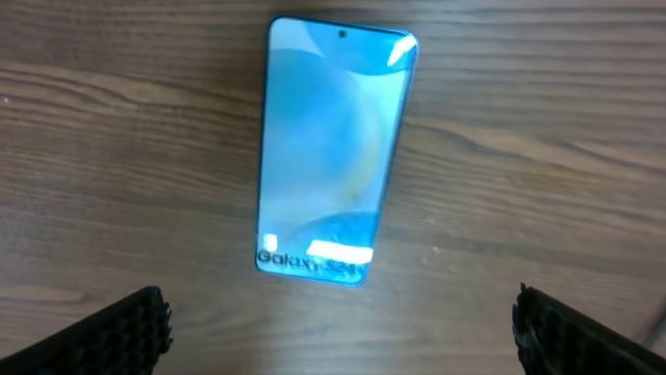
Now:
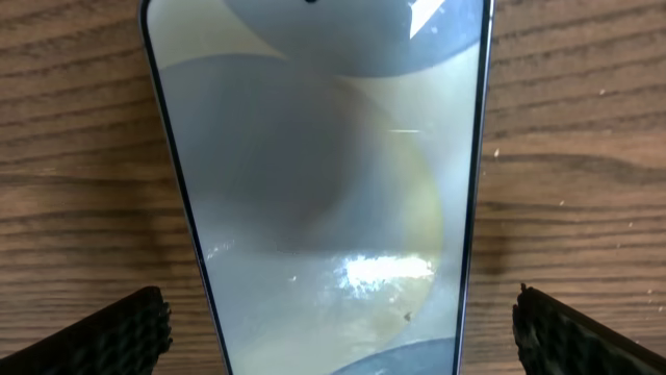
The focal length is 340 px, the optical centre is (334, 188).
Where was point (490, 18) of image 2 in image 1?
[416, 61]
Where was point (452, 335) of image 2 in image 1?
[376, 213]
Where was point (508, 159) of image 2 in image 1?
[417, 127]
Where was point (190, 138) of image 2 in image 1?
[274, 83]
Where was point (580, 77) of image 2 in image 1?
[454, 95]
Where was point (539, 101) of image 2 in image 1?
[435, 102]
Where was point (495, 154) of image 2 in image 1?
[412, 123]
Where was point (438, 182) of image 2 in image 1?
[382, 129]
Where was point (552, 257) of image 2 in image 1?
[432, 183]
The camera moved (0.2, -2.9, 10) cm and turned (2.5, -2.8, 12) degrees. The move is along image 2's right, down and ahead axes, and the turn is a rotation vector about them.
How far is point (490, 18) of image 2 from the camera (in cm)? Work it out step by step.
Same point in image 1: (416, 61)
Lens distortion: small
Corrected for the turn = (416, 61) rotated by (-2.5, 2.8, -12) degrees = (406, 60)
Shift in x = 406 - 490 = -84 px
Pixels from centre = 406 - 334 = 72 px
Depth = (focal length * move right - pixels from centre * move ahead) / shift = (340 * 0.2 - 72 * 10) / (-84) = (68 - 720) / (-84) = -652 / (-84) = 7.8 cm
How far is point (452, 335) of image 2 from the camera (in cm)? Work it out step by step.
Same point in image 1: (376, 213)
Lens distortion: small
Corrected for the turn = (376, 213) rotated by (-2.5, 2.8, -12) degrees = (399, 217)
Shift in y = 217 - 335 = -118 px
Pixels from centre = 217 - 188 = 29 px
Depth = (focal length * move down - pixels from centre * move ahead) / shift = (340 * (-2.9) - 29 * 10) / (-118) = (-986 - 290) / (-118) = -1276 / (-118) = 10.8 cm
